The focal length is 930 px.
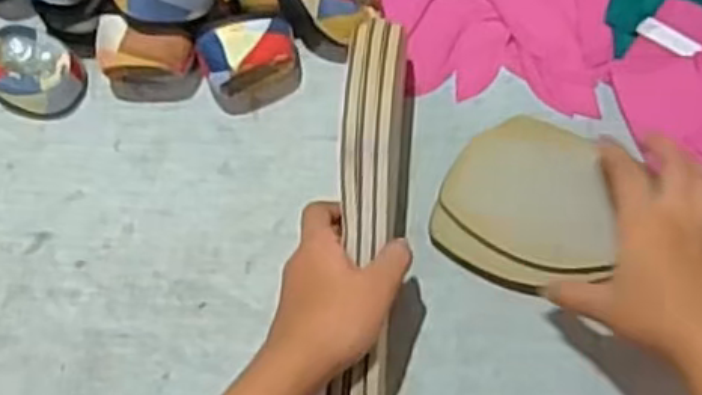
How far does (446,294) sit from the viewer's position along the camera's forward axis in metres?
0.580

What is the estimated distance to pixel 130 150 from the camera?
61.8cm

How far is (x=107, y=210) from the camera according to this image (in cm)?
60.5

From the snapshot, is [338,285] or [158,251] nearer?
[338,285]

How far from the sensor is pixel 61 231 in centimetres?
60.3

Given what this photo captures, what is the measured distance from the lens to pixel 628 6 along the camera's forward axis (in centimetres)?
62.2

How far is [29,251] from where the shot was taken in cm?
60.1

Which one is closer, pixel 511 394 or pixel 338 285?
pixel 338 285

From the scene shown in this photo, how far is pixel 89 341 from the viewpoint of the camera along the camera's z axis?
1.910ft

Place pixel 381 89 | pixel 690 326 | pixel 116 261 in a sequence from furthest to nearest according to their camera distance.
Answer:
pixel 116 261, pixel 381 89, pixel 690 326

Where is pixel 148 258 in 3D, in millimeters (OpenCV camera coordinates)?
(-129, 39, 595)

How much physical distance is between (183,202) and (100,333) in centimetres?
9.7

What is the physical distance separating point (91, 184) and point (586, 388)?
339 mm

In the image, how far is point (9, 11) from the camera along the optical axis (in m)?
0.672

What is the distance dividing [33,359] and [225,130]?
18.9 cm

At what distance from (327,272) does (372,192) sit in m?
0.055

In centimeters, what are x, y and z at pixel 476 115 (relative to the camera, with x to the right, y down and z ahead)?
(8.4, -5.5, 62.2)

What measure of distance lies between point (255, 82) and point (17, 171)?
0.545ft

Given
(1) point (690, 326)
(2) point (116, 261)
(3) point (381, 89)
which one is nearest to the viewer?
(1) point (690, 326)

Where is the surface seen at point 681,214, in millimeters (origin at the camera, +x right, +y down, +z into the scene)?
(180, 9, 505)

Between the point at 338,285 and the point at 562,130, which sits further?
the point at 562,130

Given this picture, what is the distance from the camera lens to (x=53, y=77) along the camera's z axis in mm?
604

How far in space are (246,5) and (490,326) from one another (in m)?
0.257
